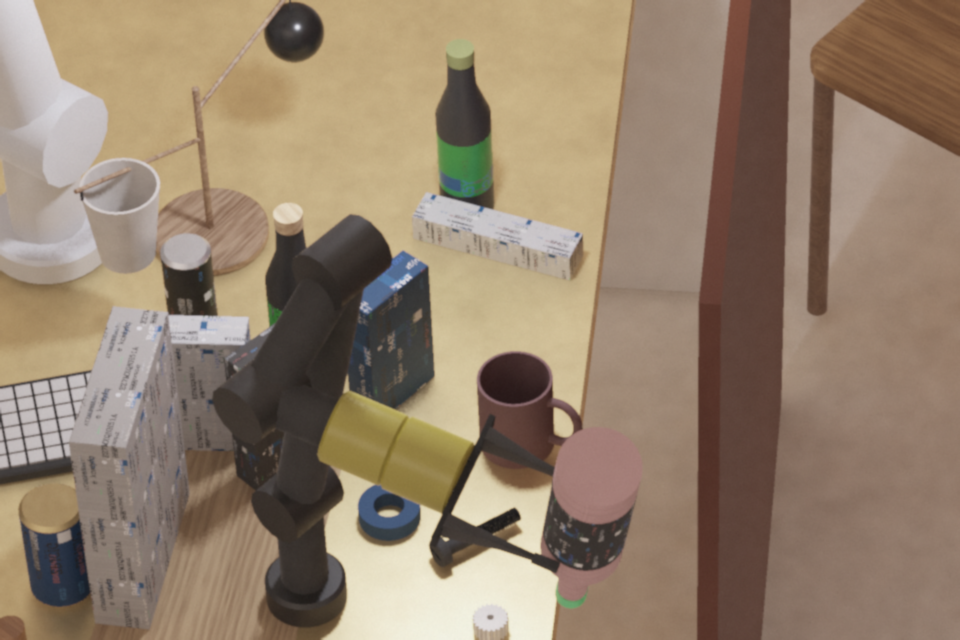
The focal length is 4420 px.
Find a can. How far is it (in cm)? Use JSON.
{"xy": [188, 276], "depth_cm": 461.9}
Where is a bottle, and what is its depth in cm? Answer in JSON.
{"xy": [590, 509], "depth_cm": 387.4}
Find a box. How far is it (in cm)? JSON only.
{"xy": [498, 236], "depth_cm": 476.4}
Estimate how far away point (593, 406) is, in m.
5.872
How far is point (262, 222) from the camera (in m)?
4.821
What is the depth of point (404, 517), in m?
4.509
